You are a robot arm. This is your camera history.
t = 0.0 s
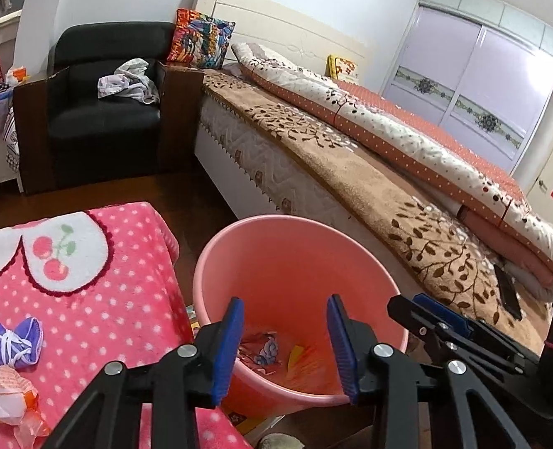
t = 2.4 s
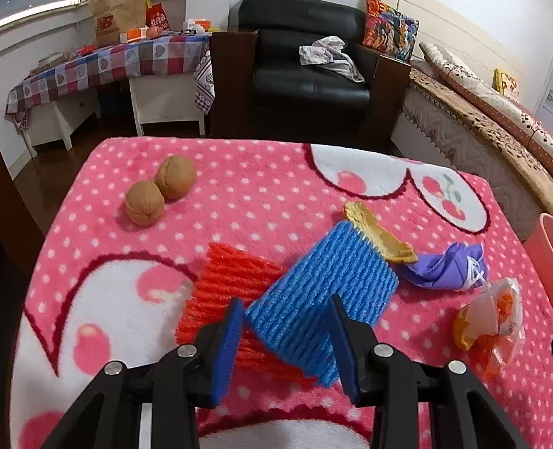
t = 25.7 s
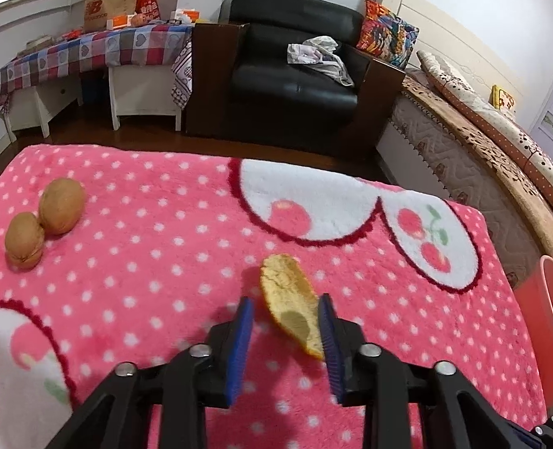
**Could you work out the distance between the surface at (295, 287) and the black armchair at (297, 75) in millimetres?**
1056

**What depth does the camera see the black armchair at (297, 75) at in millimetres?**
951

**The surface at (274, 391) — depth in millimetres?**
103

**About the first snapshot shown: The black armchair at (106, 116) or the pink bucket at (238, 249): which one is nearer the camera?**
pink bucket

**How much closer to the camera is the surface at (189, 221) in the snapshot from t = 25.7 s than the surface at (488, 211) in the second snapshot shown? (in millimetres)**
92

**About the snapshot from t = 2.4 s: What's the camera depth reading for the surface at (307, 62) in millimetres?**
1064

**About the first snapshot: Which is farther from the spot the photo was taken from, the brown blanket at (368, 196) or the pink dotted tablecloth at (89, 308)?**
brown blanket

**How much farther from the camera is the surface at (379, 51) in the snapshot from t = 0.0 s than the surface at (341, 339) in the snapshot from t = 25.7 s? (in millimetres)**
2040

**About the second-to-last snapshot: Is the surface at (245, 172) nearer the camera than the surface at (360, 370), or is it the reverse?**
surface at (360, 370)

